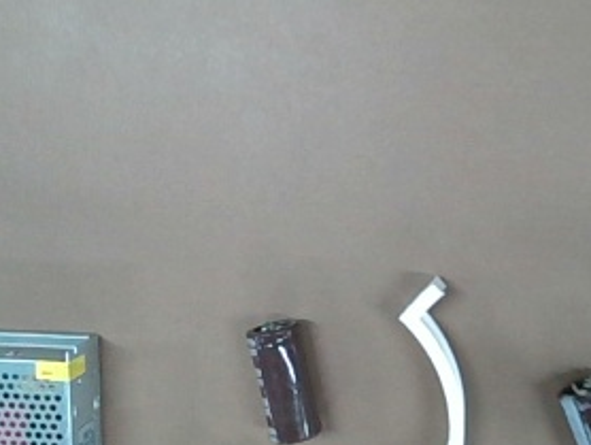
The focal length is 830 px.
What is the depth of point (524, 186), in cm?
43.2
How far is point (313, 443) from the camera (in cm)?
46.2
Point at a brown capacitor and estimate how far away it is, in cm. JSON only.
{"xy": [281, 380], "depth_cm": 43.4}
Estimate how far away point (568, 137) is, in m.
0.43
